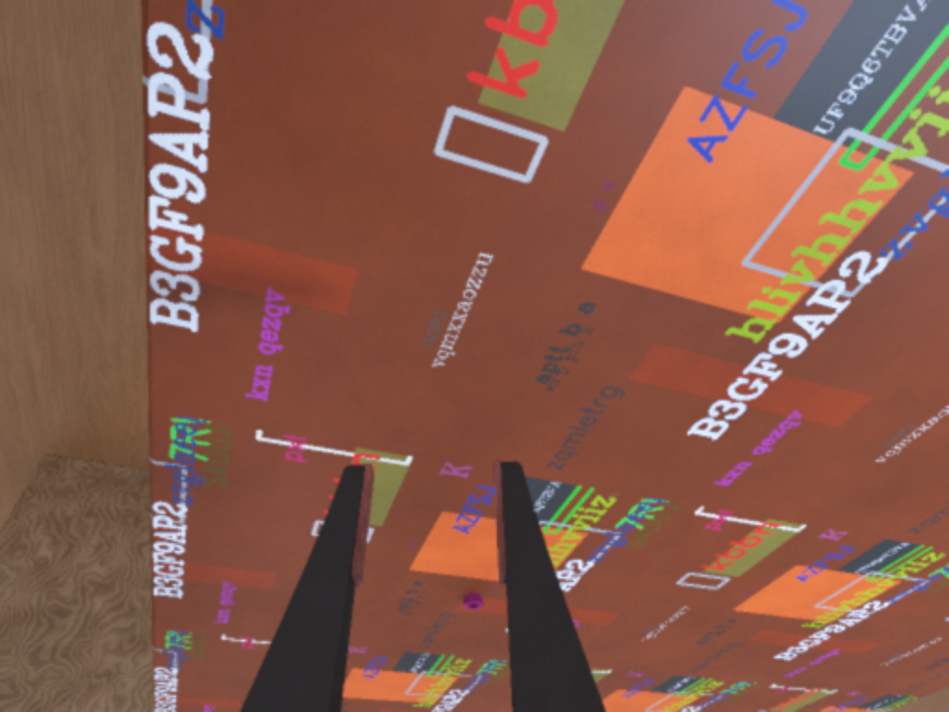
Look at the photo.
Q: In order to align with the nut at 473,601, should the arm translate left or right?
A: right
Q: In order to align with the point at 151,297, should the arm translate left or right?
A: left
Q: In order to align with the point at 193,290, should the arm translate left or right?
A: left
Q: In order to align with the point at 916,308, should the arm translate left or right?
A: right
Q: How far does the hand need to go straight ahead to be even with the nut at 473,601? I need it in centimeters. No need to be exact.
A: 6 cm
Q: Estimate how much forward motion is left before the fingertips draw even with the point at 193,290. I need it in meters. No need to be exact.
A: 0.06 m
